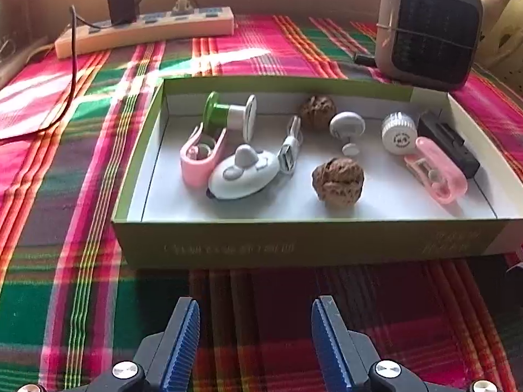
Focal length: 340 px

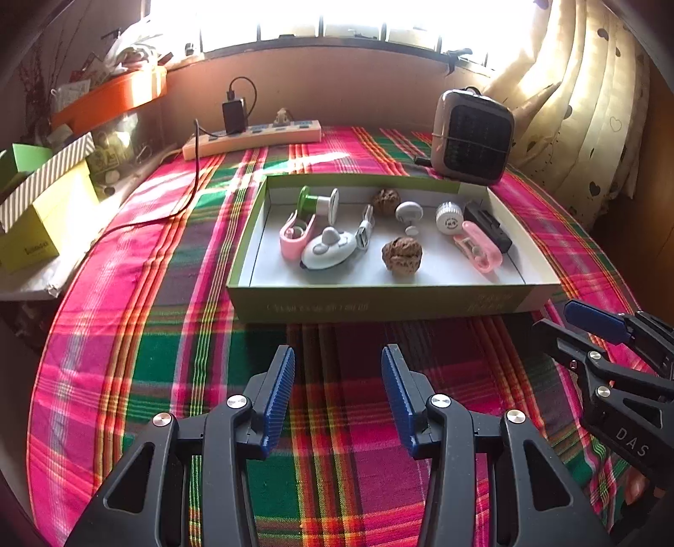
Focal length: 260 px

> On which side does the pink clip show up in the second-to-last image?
Right
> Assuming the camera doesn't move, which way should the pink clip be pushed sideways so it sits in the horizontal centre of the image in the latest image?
Left
